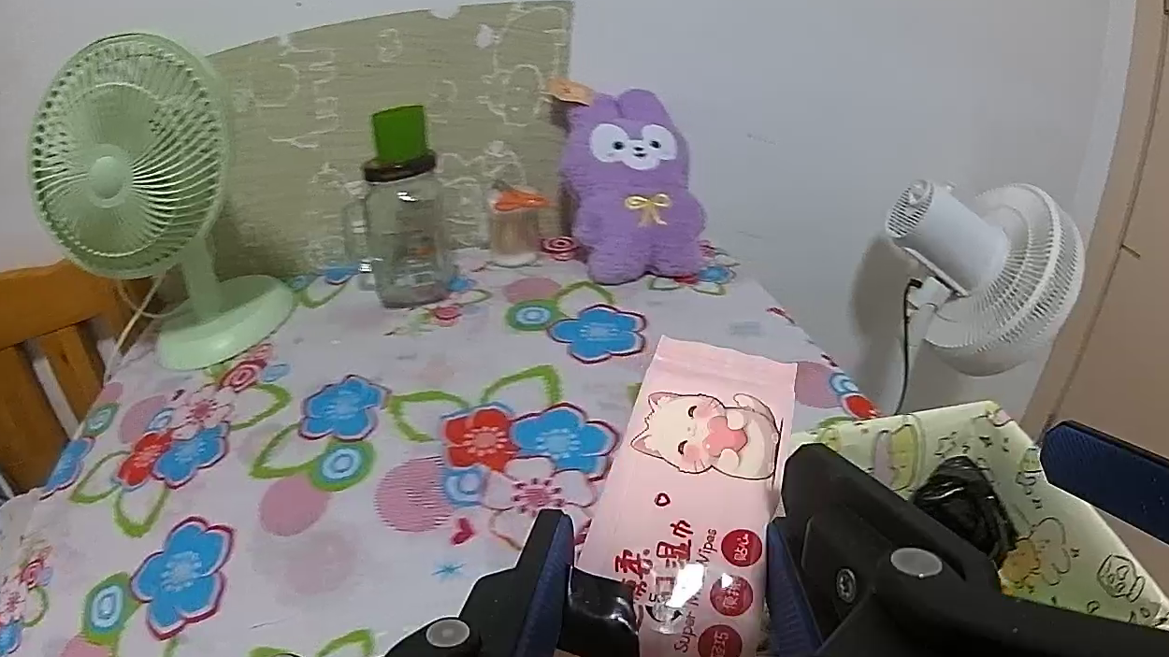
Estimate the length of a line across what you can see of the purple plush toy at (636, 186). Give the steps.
Physical size ~ 11.5 cm
Edge pixels: (577, 198), (687, 176)
Size in the image = sqrt((687 - 577)**2 + (198 - 176)**2) = 112 px
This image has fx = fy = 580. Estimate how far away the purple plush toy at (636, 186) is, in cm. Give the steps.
Distance from the camera = focal length * physical size / size in the image = 580 * 11.5 / 112 = 59.6 cm
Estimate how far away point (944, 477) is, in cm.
19.9
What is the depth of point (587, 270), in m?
0.58
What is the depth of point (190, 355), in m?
0.41
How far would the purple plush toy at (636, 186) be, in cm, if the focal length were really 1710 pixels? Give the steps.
Distance from the camera = focal length * physical size / size in the image = 1710 * 11.5 / 112 = 175.6 cm
